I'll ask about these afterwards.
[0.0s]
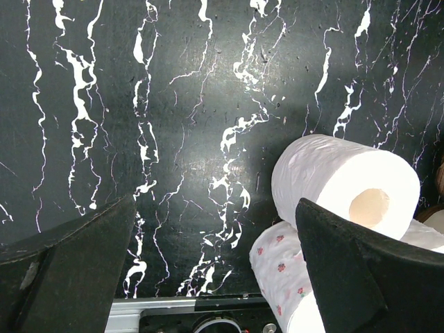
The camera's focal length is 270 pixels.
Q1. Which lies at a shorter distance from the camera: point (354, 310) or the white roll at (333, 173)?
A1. point (354, 310)

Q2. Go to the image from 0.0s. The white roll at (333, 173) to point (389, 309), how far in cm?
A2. 16.8

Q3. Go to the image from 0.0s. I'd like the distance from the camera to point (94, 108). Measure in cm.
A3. 26.4

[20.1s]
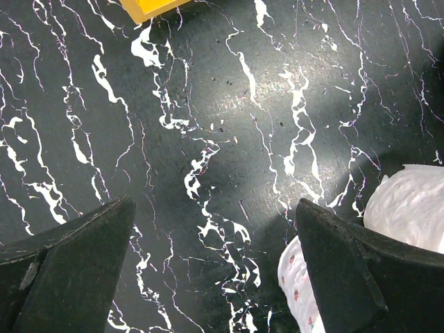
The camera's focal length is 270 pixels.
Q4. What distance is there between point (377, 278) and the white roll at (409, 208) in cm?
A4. 20.6

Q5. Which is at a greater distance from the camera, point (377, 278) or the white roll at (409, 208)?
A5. white roll at (409, 208)

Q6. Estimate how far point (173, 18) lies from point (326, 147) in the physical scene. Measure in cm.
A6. 20.9

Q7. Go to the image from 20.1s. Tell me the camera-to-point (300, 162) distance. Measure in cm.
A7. 29.1

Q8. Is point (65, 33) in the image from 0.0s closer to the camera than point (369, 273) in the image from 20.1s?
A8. No

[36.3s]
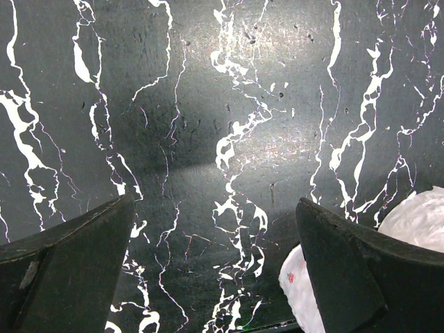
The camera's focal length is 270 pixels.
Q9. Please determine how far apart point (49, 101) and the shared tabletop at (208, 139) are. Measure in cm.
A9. 12.1

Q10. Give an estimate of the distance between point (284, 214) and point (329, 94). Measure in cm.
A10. 11.6

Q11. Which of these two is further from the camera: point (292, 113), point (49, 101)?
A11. point (292, 113)

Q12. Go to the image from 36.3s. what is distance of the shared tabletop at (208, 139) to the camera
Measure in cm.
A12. 22.6

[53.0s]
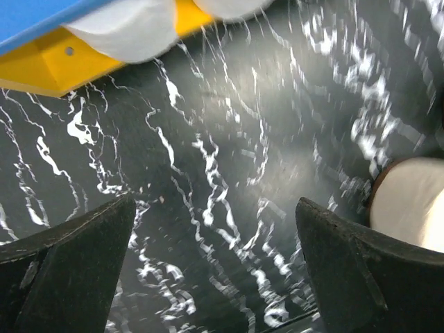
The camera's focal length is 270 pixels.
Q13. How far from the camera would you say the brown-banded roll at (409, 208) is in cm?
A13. 25.6

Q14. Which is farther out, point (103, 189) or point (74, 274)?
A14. point (103, 189)

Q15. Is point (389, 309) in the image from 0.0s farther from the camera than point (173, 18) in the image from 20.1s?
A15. No

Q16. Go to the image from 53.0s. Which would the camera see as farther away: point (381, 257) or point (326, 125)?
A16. point (326, 125)

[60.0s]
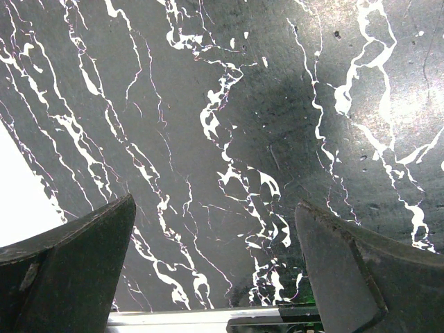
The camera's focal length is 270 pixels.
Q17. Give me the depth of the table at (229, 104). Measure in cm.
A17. 22.5

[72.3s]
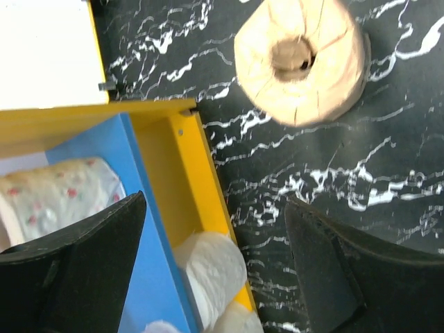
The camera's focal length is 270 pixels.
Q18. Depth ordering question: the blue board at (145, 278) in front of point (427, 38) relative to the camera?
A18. No

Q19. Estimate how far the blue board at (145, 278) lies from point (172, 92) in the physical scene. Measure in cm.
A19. 27.6

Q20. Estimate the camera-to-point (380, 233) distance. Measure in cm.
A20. 31.7

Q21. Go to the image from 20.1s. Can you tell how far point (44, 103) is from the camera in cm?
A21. 28.7

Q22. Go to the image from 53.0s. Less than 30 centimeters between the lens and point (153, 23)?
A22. Yes

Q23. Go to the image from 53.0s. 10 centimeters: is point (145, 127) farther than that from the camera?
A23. Yes

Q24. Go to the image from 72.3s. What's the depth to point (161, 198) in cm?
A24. 44.1

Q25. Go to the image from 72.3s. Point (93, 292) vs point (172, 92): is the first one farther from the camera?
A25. No

